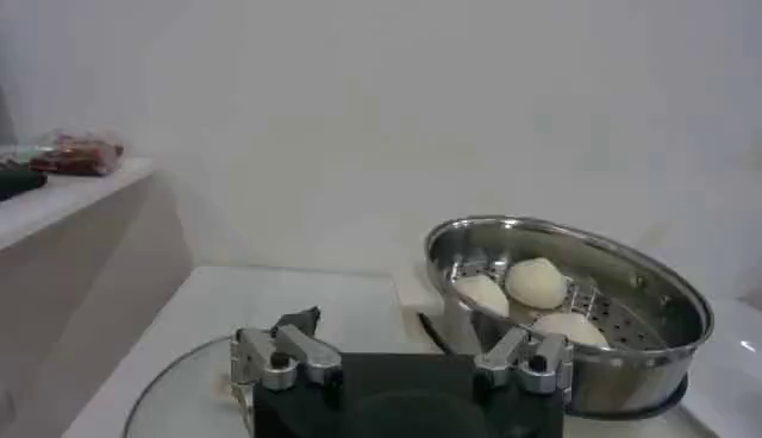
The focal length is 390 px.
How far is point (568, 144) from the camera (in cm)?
70.1
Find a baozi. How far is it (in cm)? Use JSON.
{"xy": [536, 282], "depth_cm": 48.3}
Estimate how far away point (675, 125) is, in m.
0.688
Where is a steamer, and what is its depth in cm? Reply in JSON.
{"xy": [643, 356], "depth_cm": 30.6}
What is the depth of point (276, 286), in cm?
74.4
